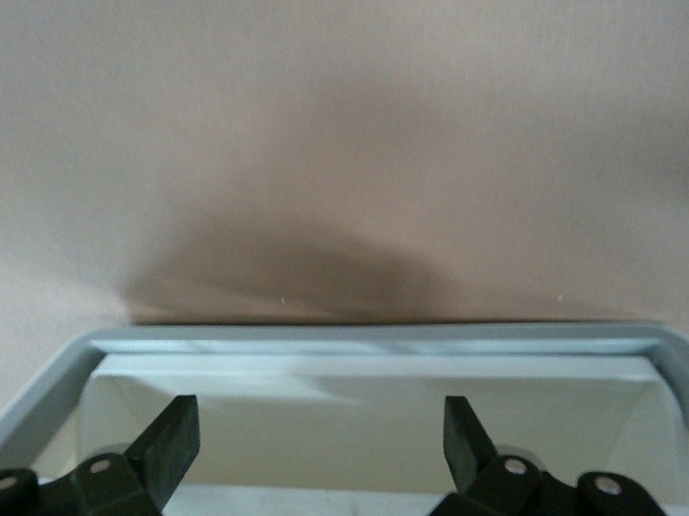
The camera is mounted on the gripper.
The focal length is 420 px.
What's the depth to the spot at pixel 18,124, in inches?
6.5 inches
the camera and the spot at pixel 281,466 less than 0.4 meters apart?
yes
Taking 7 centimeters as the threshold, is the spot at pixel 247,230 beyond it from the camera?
yes
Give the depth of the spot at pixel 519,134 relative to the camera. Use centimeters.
14.5 centimeters
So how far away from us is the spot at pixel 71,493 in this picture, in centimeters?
9.8 centimeters
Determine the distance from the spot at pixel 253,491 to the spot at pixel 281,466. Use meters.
0.056 meters
